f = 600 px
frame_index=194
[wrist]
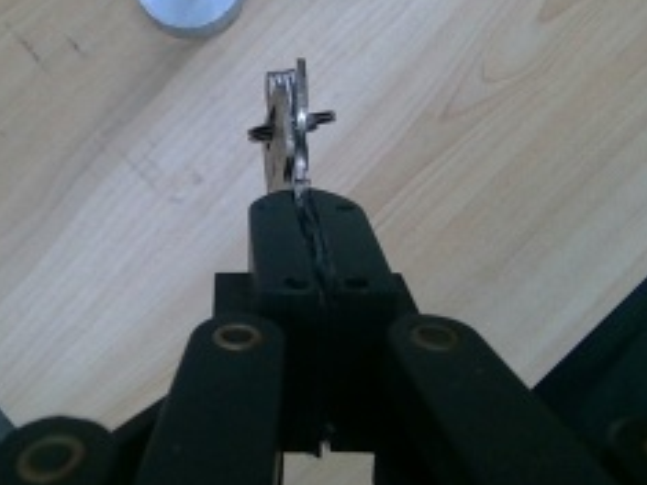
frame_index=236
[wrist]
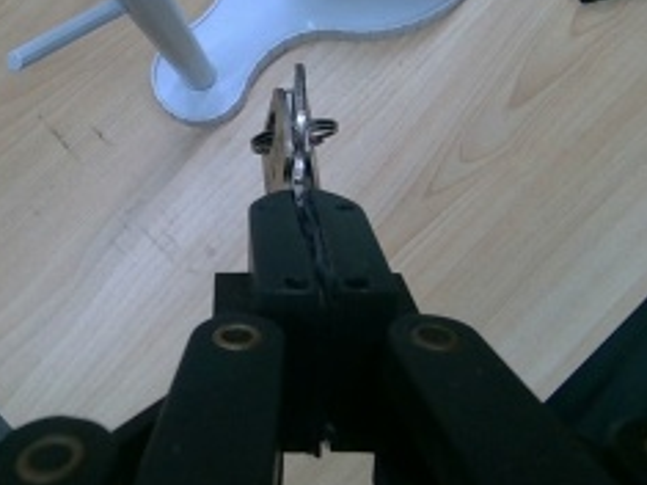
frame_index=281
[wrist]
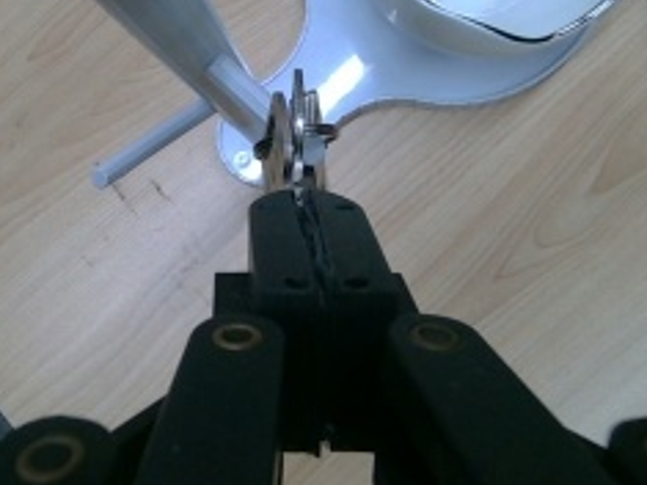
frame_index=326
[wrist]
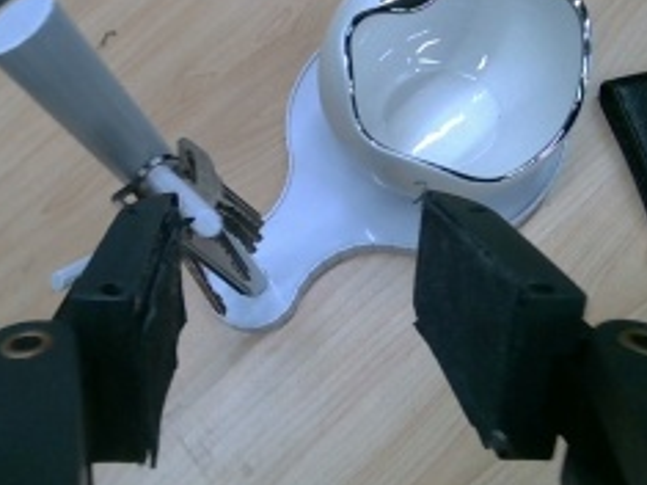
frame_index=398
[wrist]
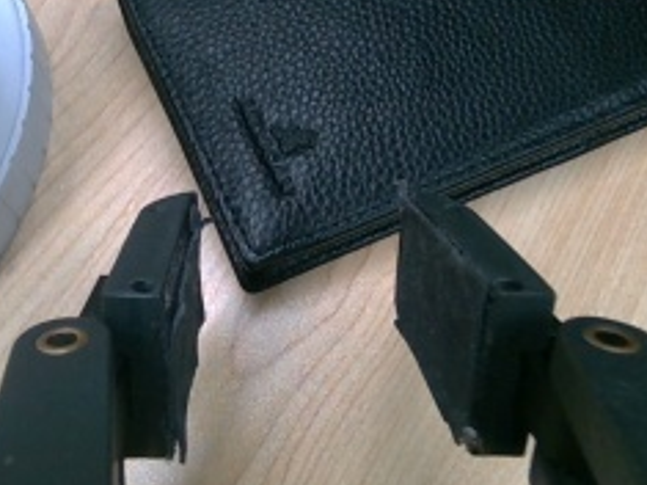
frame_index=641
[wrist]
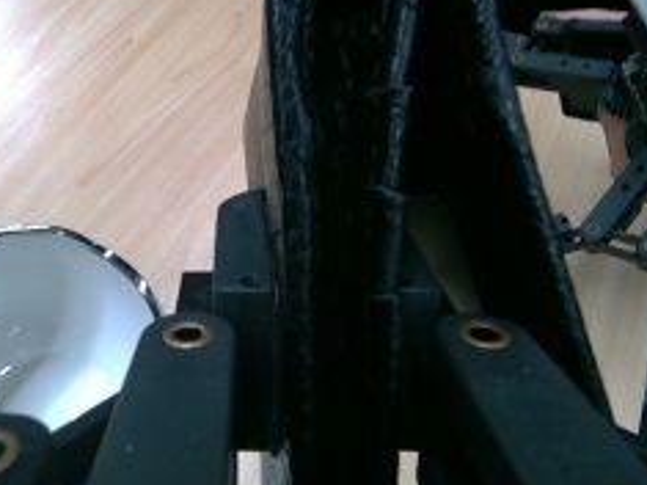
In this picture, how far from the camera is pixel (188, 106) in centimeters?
42.9 cm
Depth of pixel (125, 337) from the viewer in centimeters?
28.7 cm
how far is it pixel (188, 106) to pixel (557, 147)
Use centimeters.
27.0 cm
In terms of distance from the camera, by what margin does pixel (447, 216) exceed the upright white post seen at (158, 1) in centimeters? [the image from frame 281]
24.1 cm
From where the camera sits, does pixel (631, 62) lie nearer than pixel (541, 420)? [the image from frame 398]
No
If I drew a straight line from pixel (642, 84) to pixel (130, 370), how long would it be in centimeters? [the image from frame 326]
37.8 cm
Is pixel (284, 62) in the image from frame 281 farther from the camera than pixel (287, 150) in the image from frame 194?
Yes
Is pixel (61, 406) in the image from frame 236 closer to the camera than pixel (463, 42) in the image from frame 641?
No
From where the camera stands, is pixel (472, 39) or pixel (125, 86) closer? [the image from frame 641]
Pixel (472, 39)
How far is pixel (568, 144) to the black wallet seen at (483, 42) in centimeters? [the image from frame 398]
3.3 cm
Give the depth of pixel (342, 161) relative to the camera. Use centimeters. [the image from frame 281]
35.0 cm
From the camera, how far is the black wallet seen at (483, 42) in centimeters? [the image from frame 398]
15.6 cm
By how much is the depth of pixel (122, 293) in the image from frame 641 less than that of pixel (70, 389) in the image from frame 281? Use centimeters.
8.4 cm
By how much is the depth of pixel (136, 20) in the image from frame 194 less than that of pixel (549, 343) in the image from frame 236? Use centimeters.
5.6 cm
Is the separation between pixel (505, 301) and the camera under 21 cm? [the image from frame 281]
No
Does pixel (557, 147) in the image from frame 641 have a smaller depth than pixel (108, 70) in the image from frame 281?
No
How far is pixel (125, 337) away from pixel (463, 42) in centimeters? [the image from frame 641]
24.3 cm
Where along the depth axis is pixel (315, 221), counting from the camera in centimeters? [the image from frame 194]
10.7 cm
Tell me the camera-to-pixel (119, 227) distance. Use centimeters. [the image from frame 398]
14.2 cm
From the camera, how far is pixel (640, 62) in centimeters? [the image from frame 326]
39.2 cm
